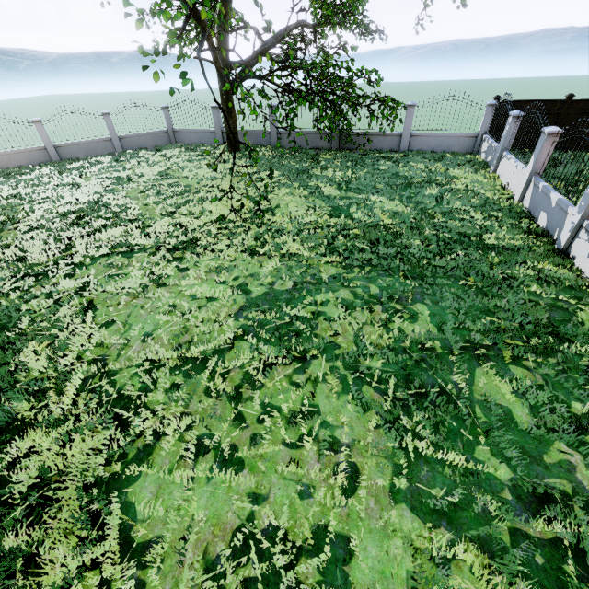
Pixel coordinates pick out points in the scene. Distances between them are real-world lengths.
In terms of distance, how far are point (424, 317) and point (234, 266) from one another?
4.82 metres

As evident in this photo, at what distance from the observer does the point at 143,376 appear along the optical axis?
17.1ft

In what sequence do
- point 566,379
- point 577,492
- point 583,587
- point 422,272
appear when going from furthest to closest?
point 422,272, point 566,379, point 577,492, point 583,587

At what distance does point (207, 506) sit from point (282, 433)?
51.0 inches

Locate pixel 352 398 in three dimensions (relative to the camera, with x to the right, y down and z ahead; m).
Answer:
(0.94, 1.69, 4.80)

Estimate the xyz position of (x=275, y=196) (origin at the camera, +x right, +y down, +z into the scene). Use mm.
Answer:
(-747, -3879, 11656)

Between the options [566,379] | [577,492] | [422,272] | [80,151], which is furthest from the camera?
[80,151]

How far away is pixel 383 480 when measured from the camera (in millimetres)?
3770

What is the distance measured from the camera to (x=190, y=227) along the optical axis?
970cm

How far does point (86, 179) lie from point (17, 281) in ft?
32.3

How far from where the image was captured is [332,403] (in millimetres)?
4754

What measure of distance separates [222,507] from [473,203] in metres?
11.3

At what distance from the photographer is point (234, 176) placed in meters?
13.8

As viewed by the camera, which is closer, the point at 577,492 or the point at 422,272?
the point at 577,492

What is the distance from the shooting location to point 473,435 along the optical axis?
14.0 ft

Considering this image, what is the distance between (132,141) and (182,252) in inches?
613

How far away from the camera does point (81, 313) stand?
6555 mm

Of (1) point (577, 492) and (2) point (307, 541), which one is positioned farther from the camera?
(1) point (577, 492)

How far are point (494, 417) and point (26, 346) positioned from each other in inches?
338

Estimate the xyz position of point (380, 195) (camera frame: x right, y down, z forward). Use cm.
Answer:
(331, -381, 1133)

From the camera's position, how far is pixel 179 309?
669 cm

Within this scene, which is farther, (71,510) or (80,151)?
(80,151)

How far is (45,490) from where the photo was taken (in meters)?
3.77
